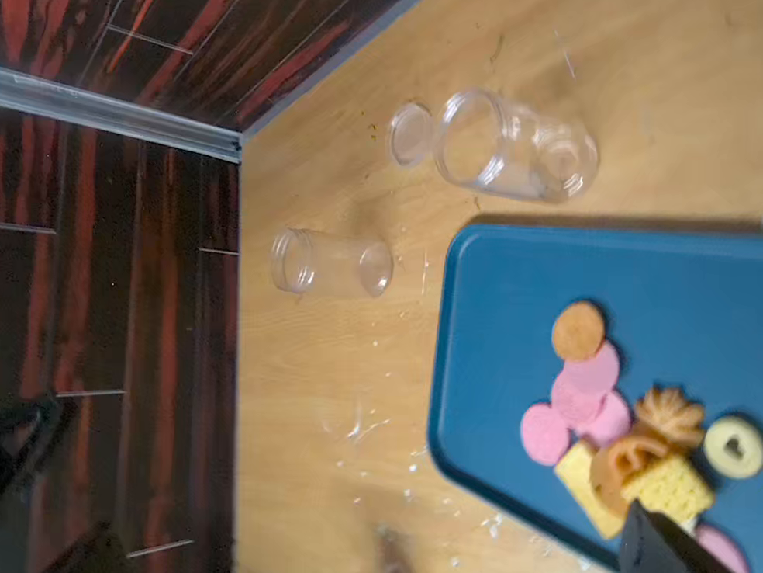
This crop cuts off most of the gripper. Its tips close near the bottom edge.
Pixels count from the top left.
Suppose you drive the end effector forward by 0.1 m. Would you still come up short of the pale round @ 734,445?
yes
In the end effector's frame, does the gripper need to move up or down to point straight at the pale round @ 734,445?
down
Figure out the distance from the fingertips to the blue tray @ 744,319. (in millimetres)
319 mm
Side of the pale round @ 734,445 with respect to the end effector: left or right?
right
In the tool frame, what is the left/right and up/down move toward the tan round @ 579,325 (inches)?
right 6.2 in and down 5.4 in
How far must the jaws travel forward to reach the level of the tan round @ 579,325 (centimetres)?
26.7 cm
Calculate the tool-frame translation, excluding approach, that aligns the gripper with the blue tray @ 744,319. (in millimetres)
right 227 mm and down 90 mm
